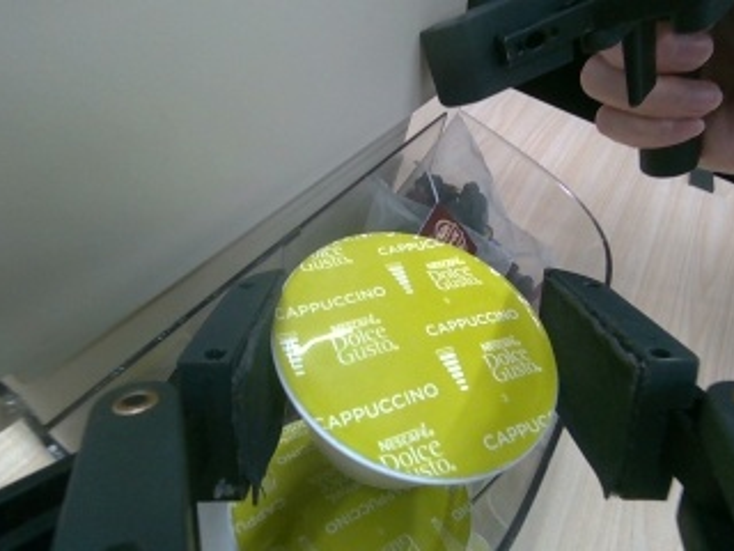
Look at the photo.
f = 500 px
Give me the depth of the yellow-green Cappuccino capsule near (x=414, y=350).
Around 8.3 centimetres.
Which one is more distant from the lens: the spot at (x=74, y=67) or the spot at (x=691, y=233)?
The spot at (x=691, y=233).
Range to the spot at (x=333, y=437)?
Around 7.2 centimetres.
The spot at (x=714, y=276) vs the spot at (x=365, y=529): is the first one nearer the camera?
No.
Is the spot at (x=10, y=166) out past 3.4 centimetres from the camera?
Yes.
